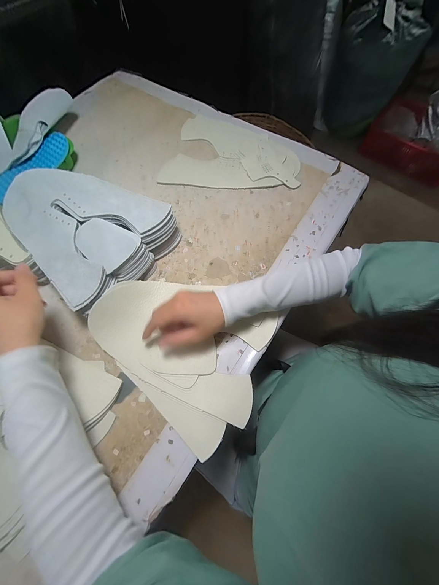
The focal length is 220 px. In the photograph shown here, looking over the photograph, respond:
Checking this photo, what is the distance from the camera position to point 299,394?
0.793 feet

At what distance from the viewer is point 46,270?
333mm

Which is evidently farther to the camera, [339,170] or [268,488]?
[339,170]

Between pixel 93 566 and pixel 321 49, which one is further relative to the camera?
pixel 321 49

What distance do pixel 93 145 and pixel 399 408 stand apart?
27.20 inches

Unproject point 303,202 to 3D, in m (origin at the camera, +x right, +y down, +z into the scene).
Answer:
(0.165, -0.177, 0.442)

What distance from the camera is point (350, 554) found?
129mm

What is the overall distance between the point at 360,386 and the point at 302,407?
0.060 metres

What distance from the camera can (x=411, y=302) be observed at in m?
0.247

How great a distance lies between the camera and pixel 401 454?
14.9 cm

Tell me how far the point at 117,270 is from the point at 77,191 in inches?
6.62

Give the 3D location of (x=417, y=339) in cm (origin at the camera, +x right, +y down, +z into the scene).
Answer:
(16.6, 4.0, 18.8)

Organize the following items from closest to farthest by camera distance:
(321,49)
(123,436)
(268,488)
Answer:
(268,488) < (123,436) < (321,49)

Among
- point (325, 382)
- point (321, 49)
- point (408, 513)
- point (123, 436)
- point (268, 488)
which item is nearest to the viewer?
point (408, 513)

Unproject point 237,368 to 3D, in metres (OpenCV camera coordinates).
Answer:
(0.028, 0.114, 0.340)

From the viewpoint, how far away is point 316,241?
0.412m

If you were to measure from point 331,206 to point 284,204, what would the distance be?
9.1 centimetres

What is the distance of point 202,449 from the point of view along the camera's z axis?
301mm

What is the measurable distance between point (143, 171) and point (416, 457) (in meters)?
0.577

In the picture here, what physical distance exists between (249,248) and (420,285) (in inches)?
9.65

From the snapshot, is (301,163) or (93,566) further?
(301,163)

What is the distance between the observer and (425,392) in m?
0.161

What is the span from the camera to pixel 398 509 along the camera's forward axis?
13.2 cm
